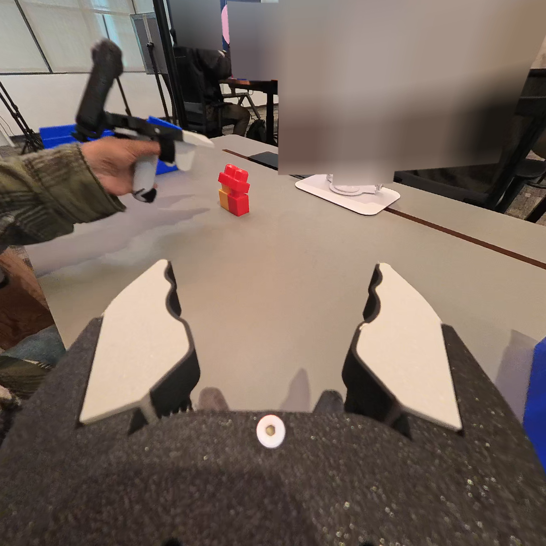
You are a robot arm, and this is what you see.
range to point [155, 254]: 38.4 cm
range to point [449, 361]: 6.9 cm
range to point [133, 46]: 396.1 cm
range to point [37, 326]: 81.5 cm
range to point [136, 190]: 38.3 cm
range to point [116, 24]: 371.5 cm
